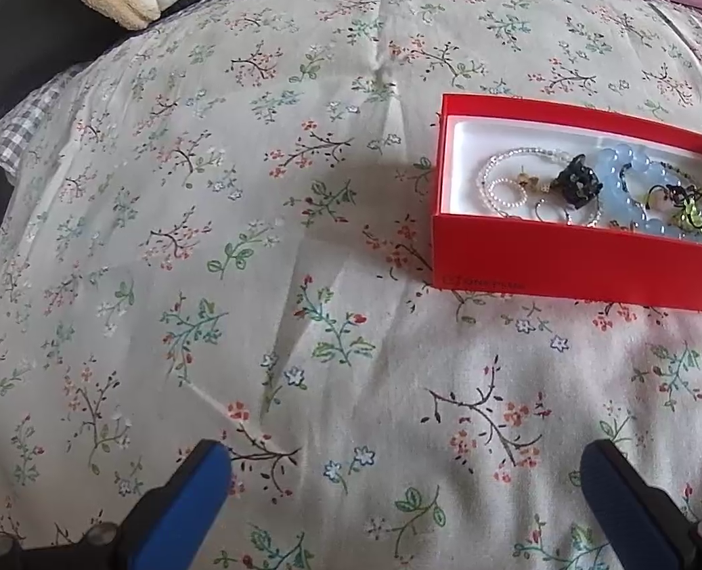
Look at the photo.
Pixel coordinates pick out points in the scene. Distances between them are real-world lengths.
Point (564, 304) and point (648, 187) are 8.4 cm apart.
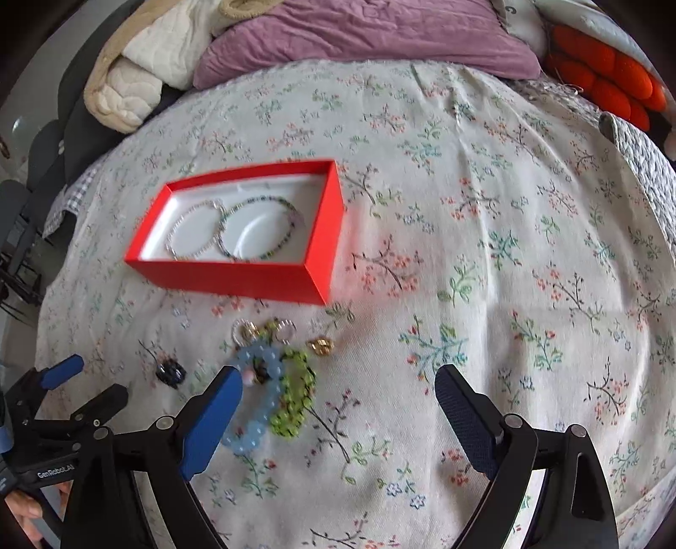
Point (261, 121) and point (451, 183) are 25.6 cm apart.
